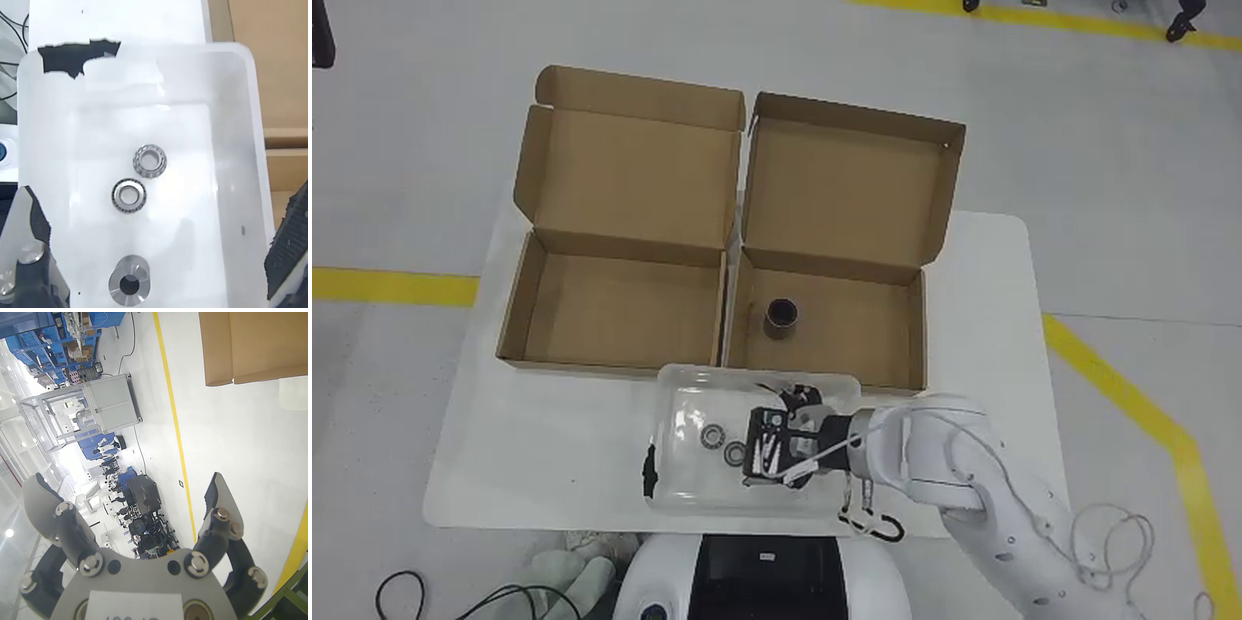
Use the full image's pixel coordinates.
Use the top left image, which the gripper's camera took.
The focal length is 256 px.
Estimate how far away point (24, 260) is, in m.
0.083
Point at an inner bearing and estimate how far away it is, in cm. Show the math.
Position in the image: (129, 194)
Endpoints: (129, 178), (129, 213)
Size in the image = 213 − 178 = 35 px
True size ≈ 3.7 cm
Depth = focal length × true size / size in the image = 256 × 3.7 / 35 = 27.1 cm
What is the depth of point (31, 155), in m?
0.203
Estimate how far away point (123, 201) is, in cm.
28.9
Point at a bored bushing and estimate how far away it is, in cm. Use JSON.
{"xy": [129, 284], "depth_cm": 23.0}
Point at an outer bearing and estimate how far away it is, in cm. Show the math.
Position in the image: (150, 161)
Endpoints: (150, 144), (150, 178)
Size in the image = 178 − 144 = 34 px
True size ≈ 3.8 cm
Depth = focal length × true size / size in the image = 256 × 3.8 / 34 = 28.6 cm
